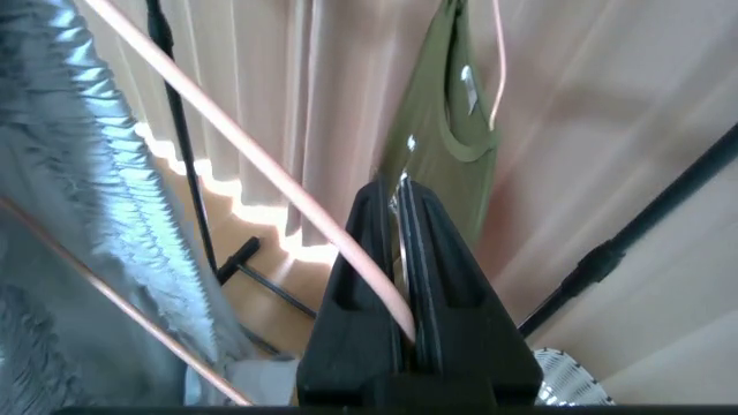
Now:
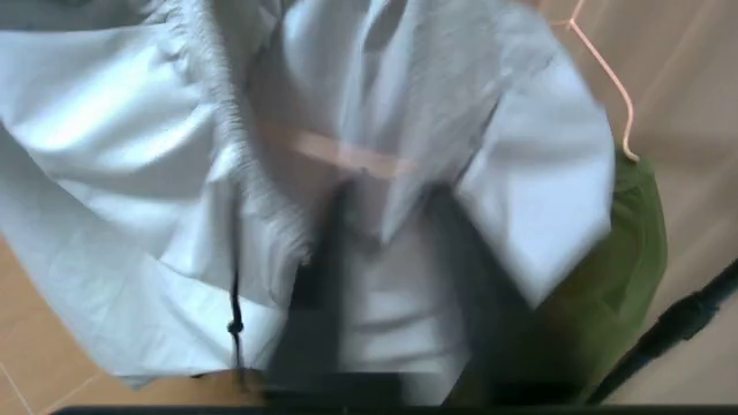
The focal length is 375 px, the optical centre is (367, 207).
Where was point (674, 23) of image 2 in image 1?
out of view
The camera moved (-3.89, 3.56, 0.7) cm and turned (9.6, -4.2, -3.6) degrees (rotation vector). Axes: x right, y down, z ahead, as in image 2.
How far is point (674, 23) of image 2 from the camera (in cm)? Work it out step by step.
In image 1: out of view, so can't triangulate
Estimated depth ≈ 48.9 cm
